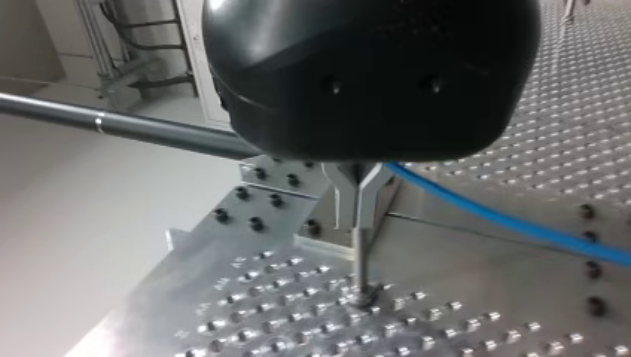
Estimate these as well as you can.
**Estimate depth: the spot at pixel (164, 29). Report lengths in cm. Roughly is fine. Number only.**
203

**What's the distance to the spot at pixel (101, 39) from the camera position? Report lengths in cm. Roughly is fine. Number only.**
194

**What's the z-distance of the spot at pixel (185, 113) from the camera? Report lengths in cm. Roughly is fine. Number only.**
205

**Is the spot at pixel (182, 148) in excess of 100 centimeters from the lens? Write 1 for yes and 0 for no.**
0

